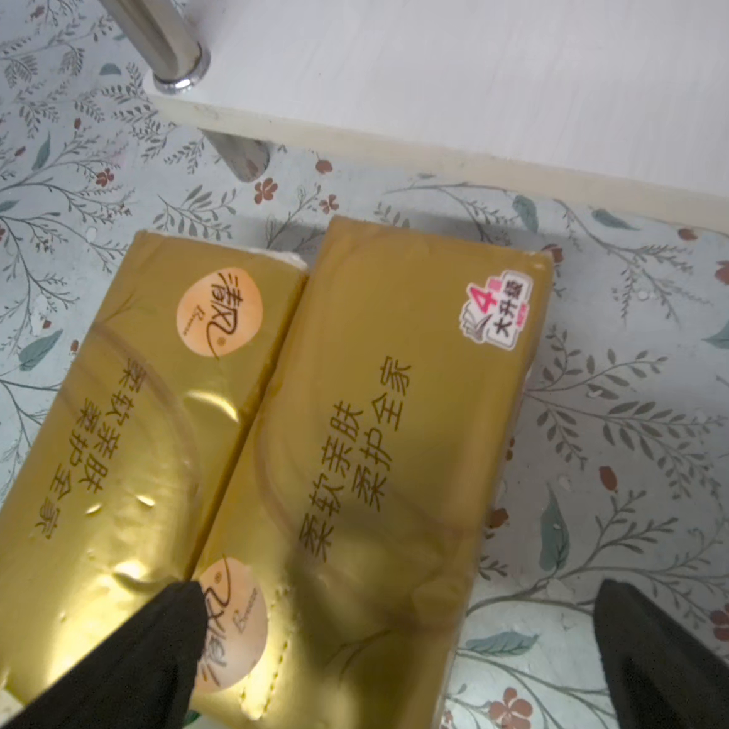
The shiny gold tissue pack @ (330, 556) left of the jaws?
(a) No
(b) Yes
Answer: b
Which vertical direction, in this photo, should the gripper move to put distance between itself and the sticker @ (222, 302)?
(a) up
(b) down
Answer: b
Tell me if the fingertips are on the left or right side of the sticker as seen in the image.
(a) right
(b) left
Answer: a
